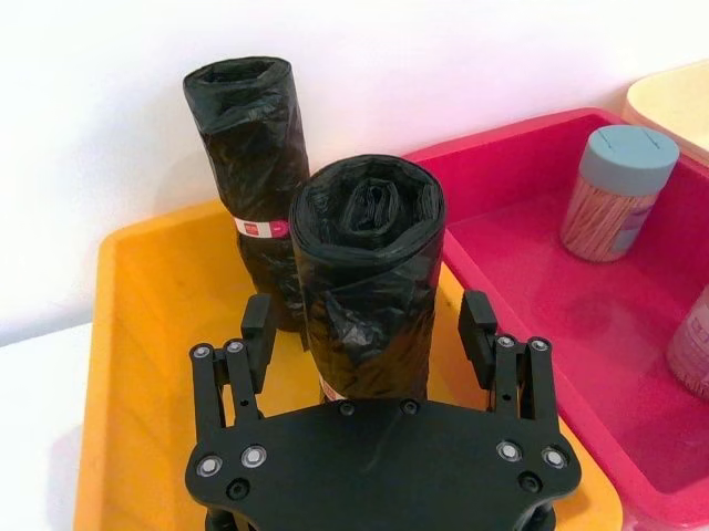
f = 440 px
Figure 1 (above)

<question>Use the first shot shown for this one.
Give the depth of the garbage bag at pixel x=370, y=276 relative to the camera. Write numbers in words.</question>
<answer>Ten centimetres.</answer>
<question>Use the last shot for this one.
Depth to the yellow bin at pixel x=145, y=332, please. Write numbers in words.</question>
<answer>Twenty-six centimetres.</answer>
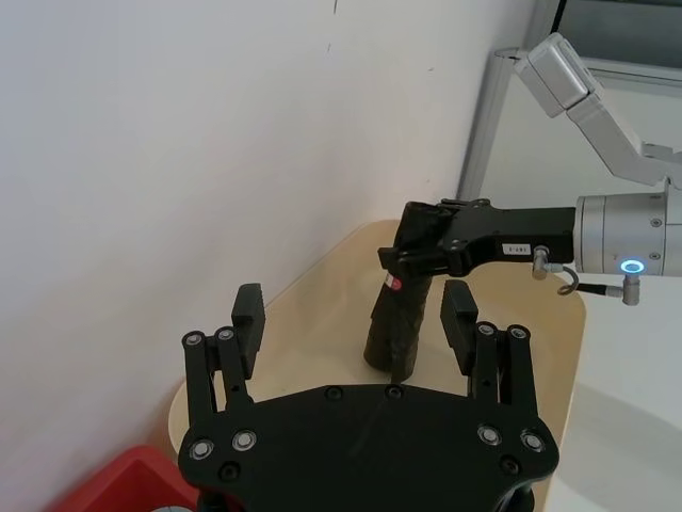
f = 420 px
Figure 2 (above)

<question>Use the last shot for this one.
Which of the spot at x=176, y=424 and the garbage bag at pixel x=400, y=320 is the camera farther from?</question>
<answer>The garbage bag at pixel x=400, y=320.</answer>
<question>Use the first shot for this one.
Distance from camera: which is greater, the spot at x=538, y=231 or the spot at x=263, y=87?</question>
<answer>The spot at x=538, y=231.</answer>
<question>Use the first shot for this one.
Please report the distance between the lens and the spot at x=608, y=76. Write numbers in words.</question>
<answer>Thirty-four centimetres.</answer>
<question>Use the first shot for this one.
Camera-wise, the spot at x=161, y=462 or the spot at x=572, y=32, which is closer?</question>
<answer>The spot at x=161, y=462.</answer>
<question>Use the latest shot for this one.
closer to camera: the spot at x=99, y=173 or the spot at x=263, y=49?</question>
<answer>The spot at x=99, y=173.</answer>
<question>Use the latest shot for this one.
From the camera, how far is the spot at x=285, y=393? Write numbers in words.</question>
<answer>Forty-one centimetres.</answer>
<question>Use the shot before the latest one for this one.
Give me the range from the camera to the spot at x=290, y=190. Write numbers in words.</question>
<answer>Twenty-two centimetres.</answer>
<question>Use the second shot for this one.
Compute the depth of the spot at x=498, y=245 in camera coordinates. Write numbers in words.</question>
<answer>Thirty-two centimetres.</answer>
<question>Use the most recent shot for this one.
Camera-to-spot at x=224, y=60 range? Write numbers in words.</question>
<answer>Twenty-four centimetres.</answer>
